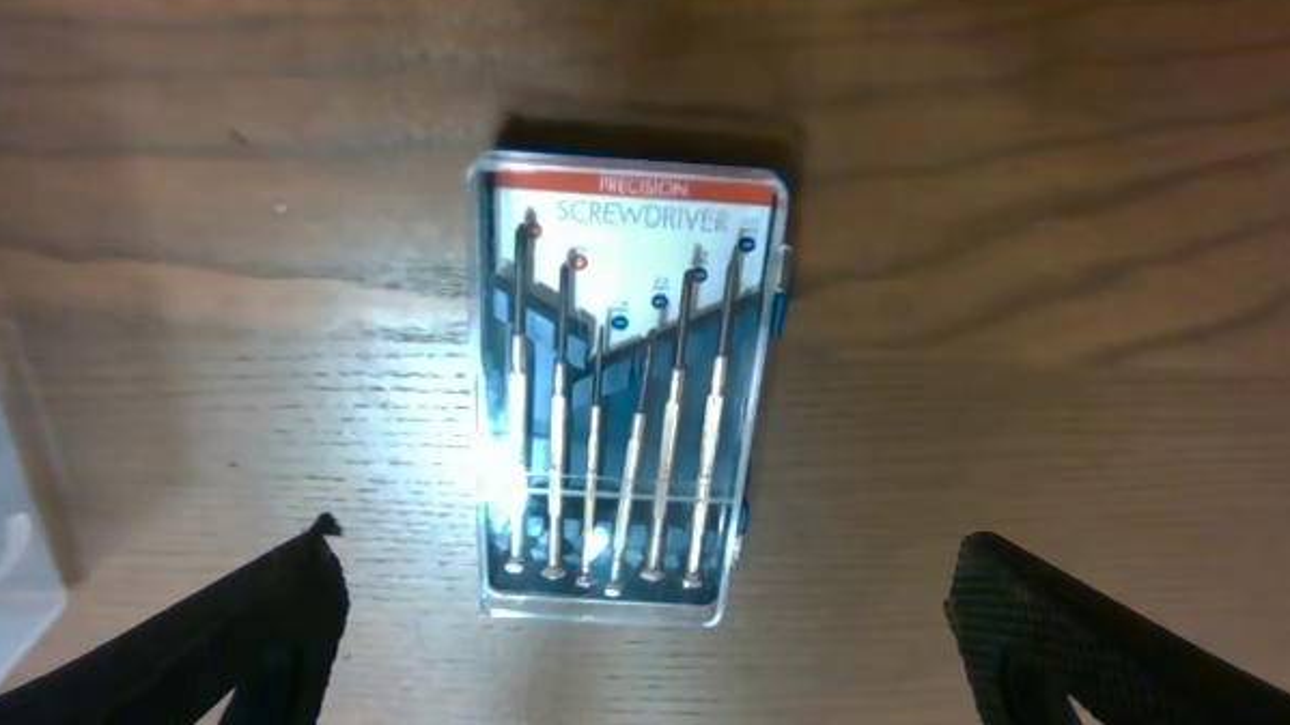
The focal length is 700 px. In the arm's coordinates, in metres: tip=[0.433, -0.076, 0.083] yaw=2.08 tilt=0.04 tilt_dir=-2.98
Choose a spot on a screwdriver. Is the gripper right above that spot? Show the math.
Screwdriver: pixel (645, 371)
Where the gripper would land: (638, 339)
Gap right in the image ≈ 0.002 m
Gap up in the image ≈ -0.009 m
Image right, in the arm's axes = (cos(yaw), sin(yaw)) = (cos(2.08), sin(2.08)) = (-0.487, 0.873)
Image up, in the arm's axes = (-sin(yaw), cos(yaw)) = (-0.873, -0.487)
Move = gap right · image right + gap up · image up = 0.002 · (-0.487, 0.873) + (-0.009) · (-0.873, -0.487) = (0.007, 0.006) m
Target = tip + move = (0.433, -0.076) + (0.007, 0.006) = (0.440, -0.070) m
Length of the move = √(0.007² + 0.006²) = 0.009 m
Lined up (within 0.02 m)? 0.009 < 0.02, so yes
